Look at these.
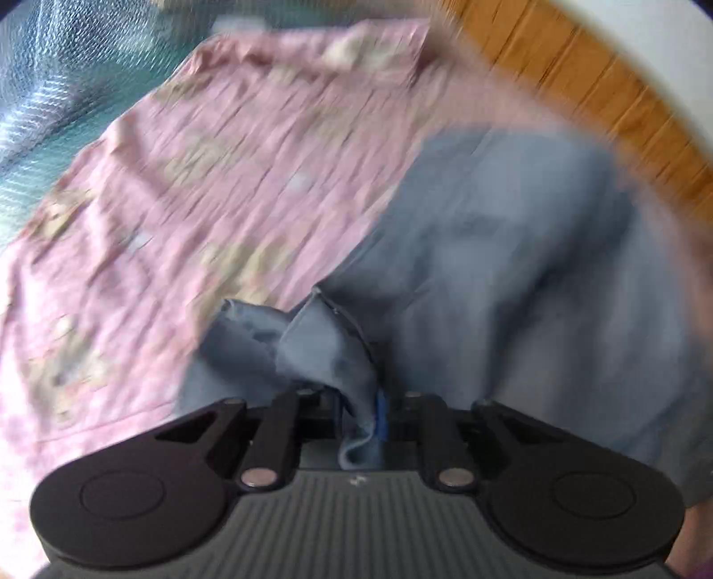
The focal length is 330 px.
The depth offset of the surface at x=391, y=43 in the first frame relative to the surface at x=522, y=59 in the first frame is -9.5 centimeters.
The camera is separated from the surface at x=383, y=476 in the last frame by 5.9 centimeters.
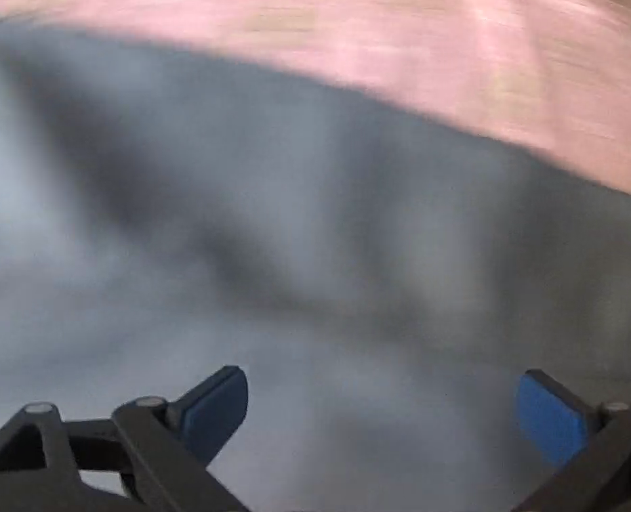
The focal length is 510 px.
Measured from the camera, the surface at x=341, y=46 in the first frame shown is 31.5 centimeters away.
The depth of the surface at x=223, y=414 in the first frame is 8.1 centimeters.
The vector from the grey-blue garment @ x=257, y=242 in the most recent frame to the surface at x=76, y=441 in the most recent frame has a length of 14.7 centimeters.
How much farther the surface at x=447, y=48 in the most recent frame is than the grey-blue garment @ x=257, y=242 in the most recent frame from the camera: 11.0 centimeters.
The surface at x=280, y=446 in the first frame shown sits 6.8 centimeters from the camera.
